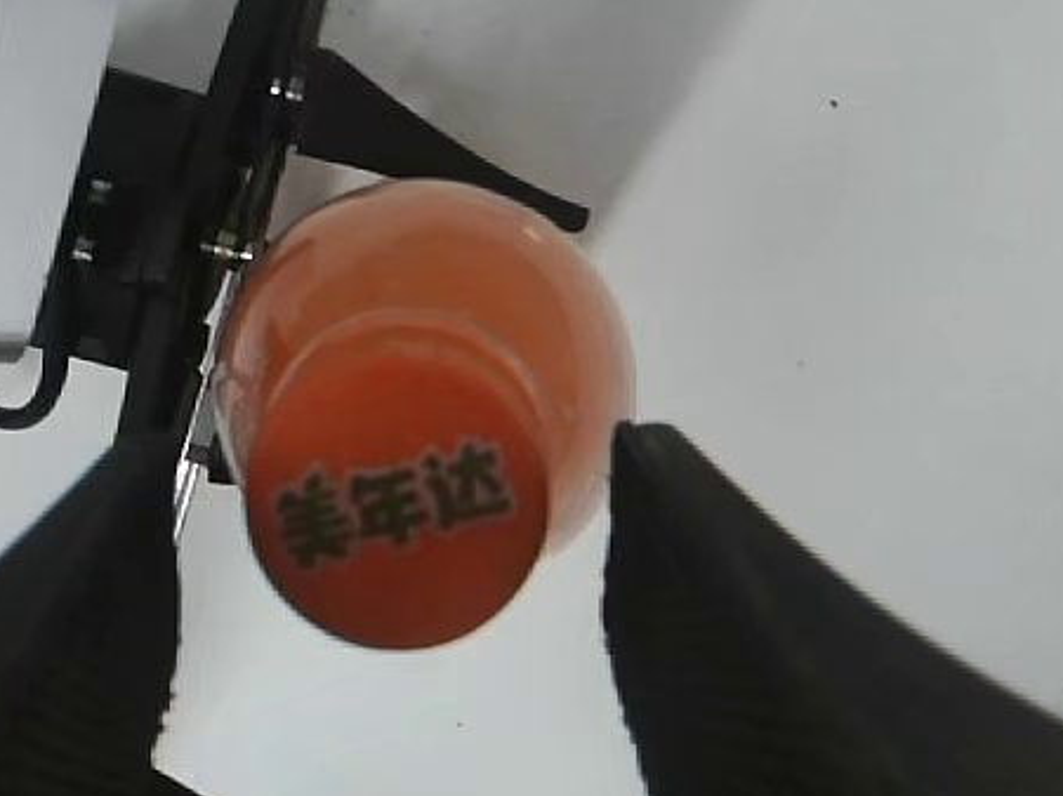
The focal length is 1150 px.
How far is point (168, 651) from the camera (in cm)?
11.6
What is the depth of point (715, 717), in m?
0.09
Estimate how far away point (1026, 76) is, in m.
0.33
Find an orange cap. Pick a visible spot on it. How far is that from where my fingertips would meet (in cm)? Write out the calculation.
Where the fingertips would meet: pixel (395, 519), depth ≈ 12.1 cm
Orange cap: pixel (397, 472), depth ≈ 10.2 cm
Forward = object depth - fingertip depth = 10.2 - 12.1 = -1.9 cm
Right of the fingertips ≈ 0.0 cm
Down from the fingertips ≈ -0.8 cm
Total distance = √(forward² + right² + down²) = √((-1.9)² + 0.0² + (-0.8)²) = 2.1 cm
